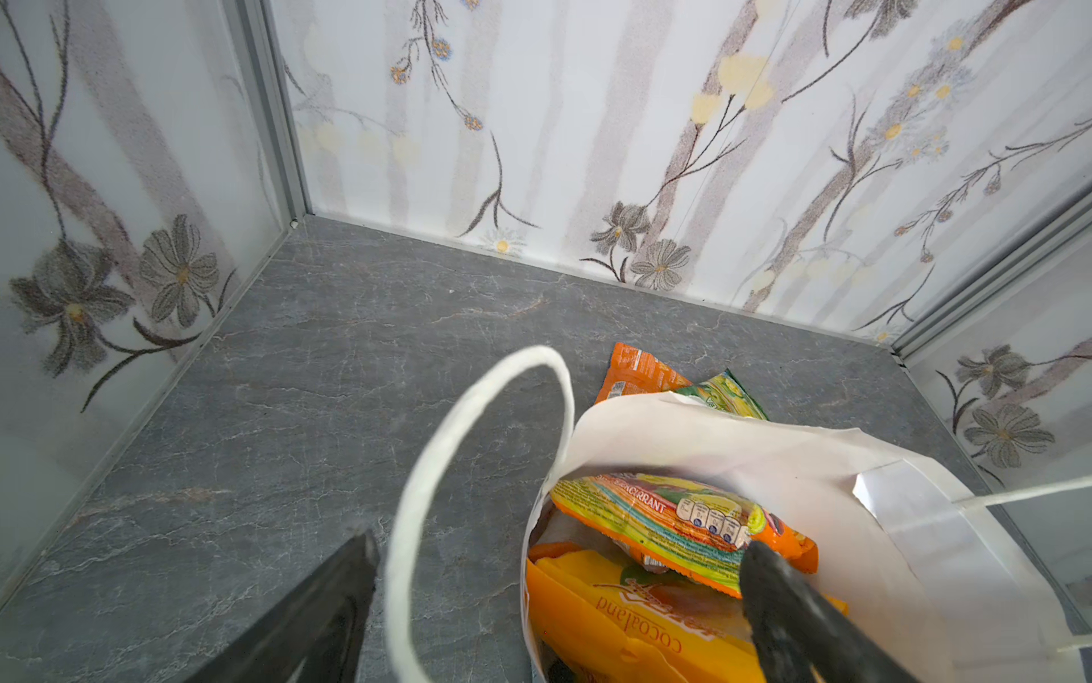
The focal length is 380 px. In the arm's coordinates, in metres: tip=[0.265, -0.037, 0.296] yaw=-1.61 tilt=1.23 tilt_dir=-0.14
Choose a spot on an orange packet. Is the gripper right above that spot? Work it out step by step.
Orange packet: pixel (638, 373)
Spot straight below the gripper: (449, 666)
Error right in the picture ~ 0.193 m
Error up in the picture ~ 0.284 m
Picture right, in the arm's axes = (cos(yaw), sin(yaw)) = (cos(-1.61), sin(-1.61)) = (-0.039, -0.999)
Picture up, in the arm's axes = (-sin(yaw), cos(yaw)) = (0.999, -0.039)
Move = error right * picture right + error up * picture up = 0.193 * (-0.039, -0.999) + 0.284 * (0.999, -0.039) = (0.276, -0.204) m
Target = tip + move = (0.265, -0.037) + (0.276, -0.204) = (0.541, -0.241) m
Length of the move = sqrt(0.276**2 + (-0.204)**2) = 0.343 m
Lined up (within 0.02 m)? 0.343 >= 0.02, so no
